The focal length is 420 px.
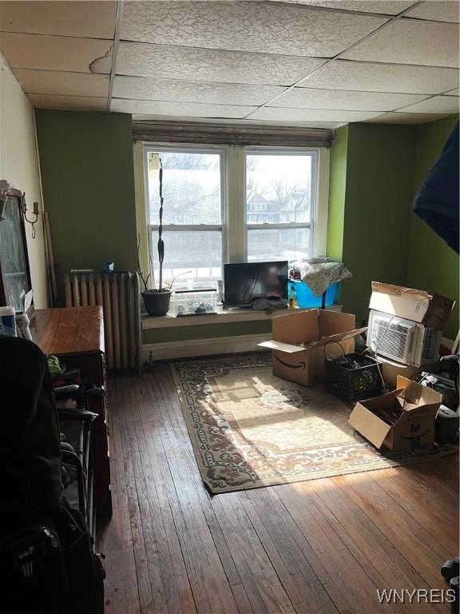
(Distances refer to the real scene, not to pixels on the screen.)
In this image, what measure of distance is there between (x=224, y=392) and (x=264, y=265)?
147 cm

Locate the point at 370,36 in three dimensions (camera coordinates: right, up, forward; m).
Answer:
(0.68, 1.31, 2.04)

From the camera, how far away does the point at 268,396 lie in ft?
11.0

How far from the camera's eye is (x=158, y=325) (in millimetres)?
4008

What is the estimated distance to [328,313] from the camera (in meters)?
3.94

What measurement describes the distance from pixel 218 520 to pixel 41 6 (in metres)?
2.34

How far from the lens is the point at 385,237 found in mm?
4453

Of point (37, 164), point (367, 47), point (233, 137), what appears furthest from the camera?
point (233, 137)

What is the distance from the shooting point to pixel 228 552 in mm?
1812

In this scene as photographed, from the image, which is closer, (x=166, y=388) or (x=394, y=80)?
(x=394, y=80)

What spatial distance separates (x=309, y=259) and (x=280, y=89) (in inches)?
74.8

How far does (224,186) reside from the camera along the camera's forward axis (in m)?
4.25

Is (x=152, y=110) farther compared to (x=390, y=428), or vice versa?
(x=152, y=110)

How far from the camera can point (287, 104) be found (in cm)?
332

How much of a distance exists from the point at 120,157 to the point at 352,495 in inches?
123

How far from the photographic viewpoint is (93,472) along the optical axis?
1935mm

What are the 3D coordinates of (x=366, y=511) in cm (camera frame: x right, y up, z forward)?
(67, -99, 206)

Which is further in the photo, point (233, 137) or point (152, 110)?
point (233, 137)

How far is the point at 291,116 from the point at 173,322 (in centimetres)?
216

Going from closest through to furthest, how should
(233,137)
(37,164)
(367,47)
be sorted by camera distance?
1. (367,47)
2. (37,164)
3. (233,137)

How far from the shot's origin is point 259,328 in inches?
172

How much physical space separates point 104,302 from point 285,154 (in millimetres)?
2377

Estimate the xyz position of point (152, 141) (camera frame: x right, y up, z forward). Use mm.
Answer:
(-716, 1524, 3887)
